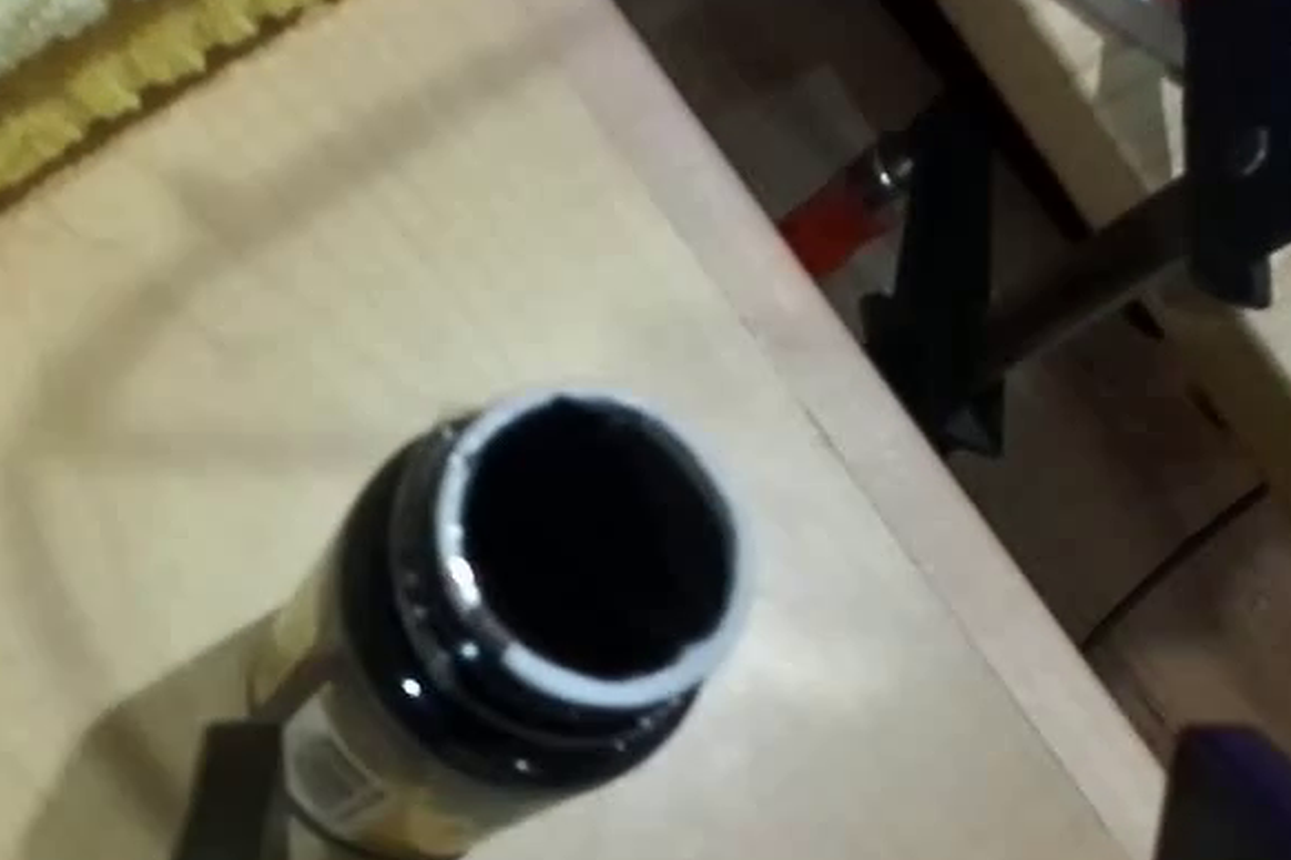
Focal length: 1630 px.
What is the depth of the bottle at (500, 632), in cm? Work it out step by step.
Actual size ≈ 4.4 cm
Endpoints: (409, 444), (578, 791)
Apparent size = √((578 - 409)² + (791 - 444)²) = 386 px
Depth = focal length × actual size / apparent size = 1630 × 4.4 / 386 = 18.6 cm
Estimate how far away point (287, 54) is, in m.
0.277
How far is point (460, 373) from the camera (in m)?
0.270
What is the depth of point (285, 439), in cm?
25.8
